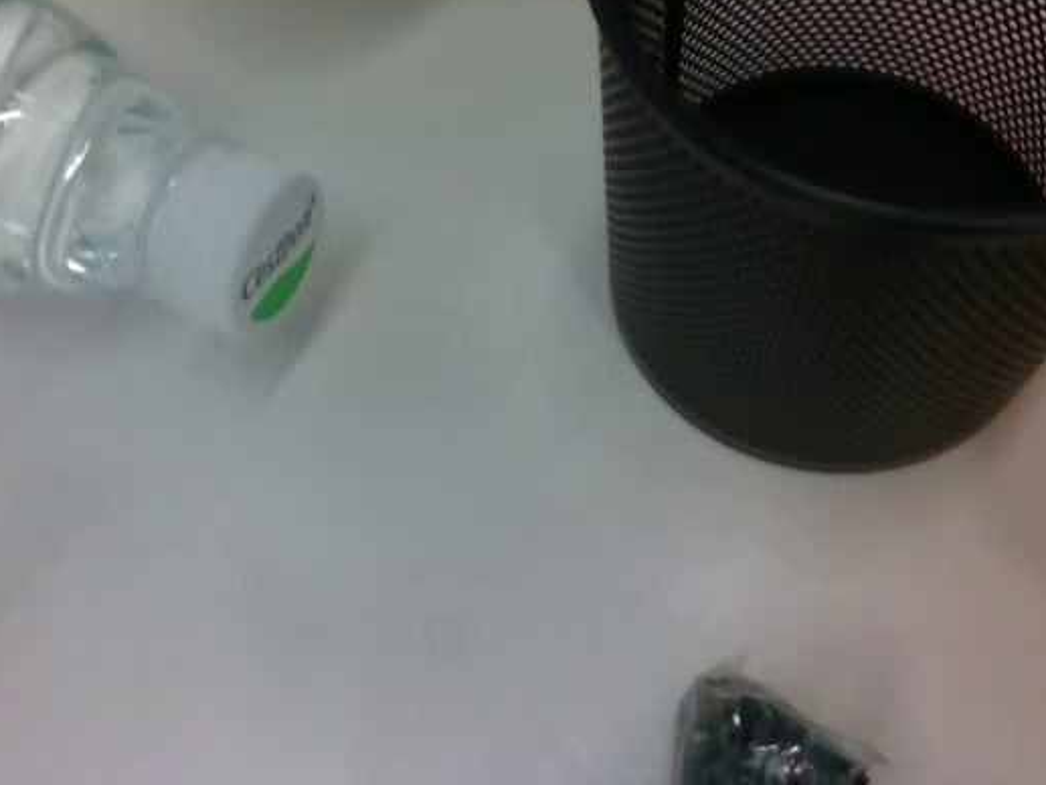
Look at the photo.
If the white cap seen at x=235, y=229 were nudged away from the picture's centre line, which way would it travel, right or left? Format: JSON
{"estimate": "left"}

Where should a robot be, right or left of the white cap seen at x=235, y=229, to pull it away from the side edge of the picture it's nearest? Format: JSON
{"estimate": "right"}

